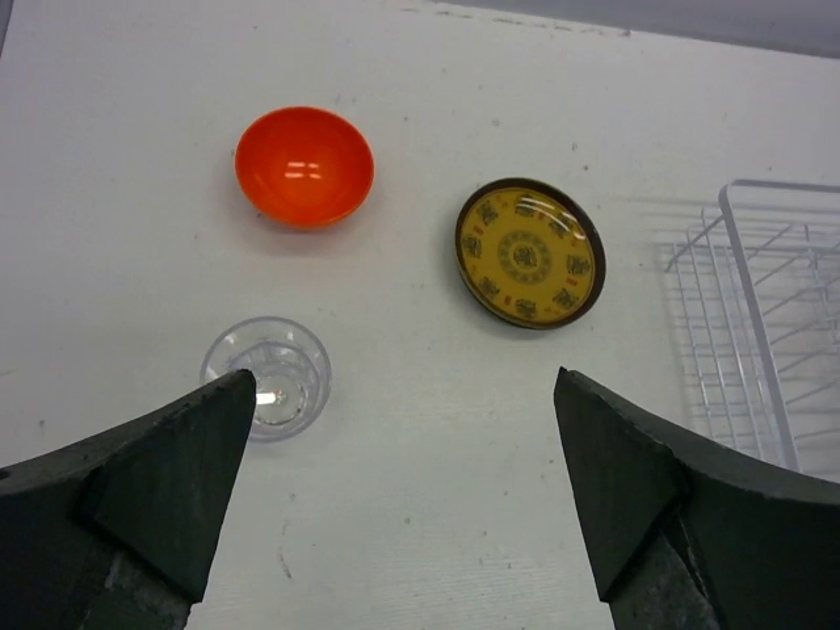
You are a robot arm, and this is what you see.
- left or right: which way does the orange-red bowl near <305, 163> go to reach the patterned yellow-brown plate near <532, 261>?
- right
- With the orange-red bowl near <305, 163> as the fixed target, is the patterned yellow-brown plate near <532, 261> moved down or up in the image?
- up
